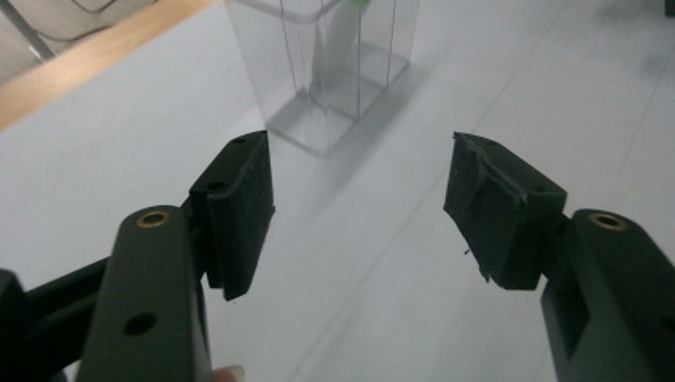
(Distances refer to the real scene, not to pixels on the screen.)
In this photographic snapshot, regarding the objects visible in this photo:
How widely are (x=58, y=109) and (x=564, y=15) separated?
1.501 feet

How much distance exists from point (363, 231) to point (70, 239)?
7.29 inches

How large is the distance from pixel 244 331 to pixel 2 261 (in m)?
0.162

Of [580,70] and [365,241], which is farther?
[580,70]

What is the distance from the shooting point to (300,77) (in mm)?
198

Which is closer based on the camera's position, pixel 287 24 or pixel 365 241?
pixel 287 24

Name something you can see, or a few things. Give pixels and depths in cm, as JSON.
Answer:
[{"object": "box", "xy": [335, 72], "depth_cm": 19.8}]

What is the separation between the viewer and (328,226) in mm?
213

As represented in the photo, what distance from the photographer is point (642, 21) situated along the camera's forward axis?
31.0 centimetres

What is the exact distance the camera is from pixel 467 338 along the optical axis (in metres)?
0.174

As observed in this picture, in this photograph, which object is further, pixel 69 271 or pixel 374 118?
pixel 374 118

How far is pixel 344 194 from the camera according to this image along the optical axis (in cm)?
22.5

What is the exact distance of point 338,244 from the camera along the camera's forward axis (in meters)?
0.207

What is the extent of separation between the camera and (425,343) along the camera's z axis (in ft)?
0.570

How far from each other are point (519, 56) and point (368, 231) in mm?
212

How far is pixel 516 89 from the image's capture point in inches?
10.64

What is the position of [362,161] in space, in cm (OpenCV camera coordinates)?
(1.7, -2.1, 24.0)

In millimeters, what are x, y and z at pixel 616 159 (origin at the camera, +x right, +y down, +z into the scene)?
(187, -21, 230)
